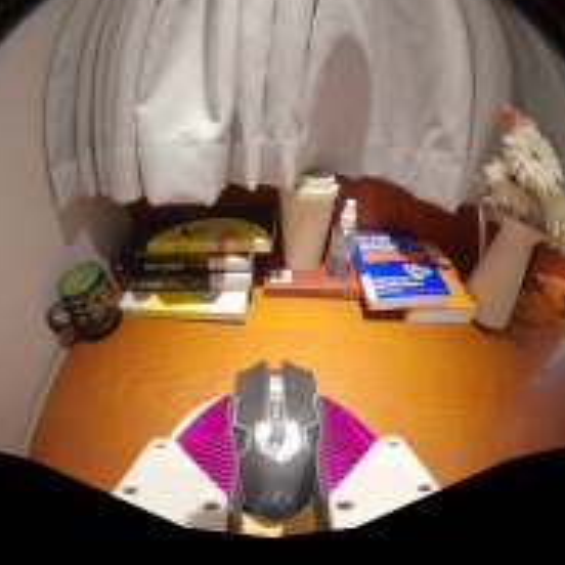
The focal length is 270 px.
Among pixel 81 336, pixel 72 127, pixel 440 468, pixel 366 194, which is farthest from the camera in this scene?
pixel 366 194

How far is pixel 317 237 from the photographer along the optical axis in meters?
0.426

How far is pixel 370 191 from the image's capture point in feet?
1.618

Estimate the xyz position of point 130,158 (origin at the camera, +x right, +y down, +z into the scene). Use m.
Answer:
(-0.172, -0.146, 0.248)

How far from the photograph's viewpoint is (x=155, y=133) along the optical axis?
0.779 ft

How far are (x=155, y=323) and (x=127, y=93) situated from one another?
1.116 ft

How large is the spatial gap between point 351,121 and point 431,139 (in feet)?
0.405

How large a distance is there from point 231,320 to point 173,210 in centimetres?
27.9

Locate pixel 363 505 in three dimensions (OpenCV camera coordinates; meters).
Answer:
(0.032, 0.081, 0.069)

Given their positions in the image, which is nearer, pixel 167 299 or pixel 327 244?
pixel 167 299

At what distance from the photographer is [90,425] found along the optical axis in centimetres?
24.2

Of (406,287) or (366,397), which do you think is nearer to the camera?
(366,397)

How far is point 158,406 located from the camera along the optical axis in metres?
0.283

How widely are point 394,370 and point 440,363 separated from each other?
0.084 meters

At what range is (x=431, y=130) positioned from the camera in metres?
0.300

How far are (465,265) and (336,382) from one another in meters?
0.464

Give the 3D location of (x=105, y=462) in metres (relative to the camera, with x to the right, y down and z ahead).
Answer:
(-0.207, 0.211, 0.208)

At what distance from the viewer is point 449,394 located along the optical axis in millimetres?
299

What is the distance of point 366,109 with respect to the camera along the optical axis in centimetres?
32.3

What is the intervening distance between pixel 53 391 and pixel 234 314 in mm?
325

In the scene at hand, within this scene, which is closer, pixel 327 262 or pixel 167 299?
pixel 167 299

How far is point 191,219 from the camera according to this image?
0.483 meters

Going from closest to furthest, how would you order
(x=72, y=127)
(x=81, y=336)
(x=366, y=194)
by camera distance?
(x=72, y=127), (x=81, y=336), (x=366, y=194)
